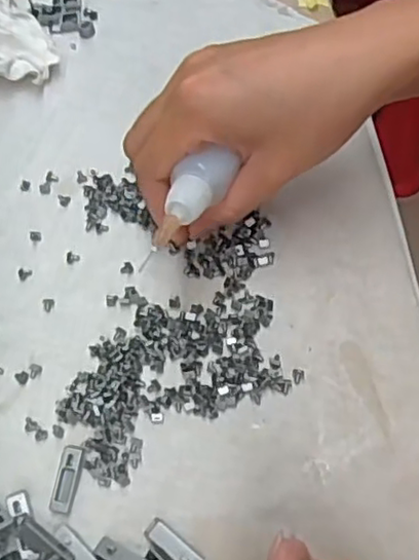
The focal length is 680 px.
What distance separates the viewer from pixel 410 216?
114.6 cm

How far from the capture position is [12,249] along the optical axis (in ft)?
1.051

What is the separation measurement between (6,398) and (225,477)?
0.098 metres

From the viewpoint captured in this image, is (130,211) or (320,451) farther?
(130,211)

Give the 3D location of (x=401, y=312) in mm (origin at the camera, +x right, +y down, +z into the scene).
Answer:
(82, 14, 287)

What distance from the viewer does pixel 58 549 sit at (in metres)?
0.245

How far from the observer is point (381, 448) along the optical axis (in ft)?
0.851

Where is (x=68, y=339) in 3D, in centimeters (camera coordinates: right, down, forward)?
(-6.1, 2.6, 29.4)

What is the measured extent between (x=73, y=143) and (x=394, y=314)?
0.598ft

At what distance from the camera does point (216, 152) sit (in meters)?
0.272

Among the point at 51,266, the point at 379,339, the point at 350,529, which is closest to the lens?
the point at 350,529

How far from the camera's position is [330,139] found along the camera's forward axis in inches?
10.60

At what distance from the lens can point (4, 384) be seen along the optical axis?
286 millimetres

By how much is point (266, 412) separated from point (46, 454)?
8.9 cm

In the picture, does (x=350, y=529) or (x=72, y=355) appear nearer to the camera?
(x=350, y=529)

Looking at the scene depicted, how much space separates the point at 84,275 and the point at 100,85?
11.9 cm

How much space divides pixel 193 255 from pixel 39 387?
0.291 feet

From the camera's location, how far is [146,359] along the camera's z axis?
0.938ft

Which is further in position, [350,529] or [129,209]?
[129,209]

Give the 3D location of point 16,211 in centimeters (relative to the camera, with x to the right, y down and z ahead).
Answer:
(-9.4, -3.3, 33.2)

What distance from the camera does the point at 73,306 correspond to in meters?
0.302

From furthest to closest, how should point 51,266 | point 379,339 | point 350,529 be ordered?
point 51,266 → point 379,339 → point 350,529

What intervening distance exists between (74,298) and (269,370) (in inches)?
3.69
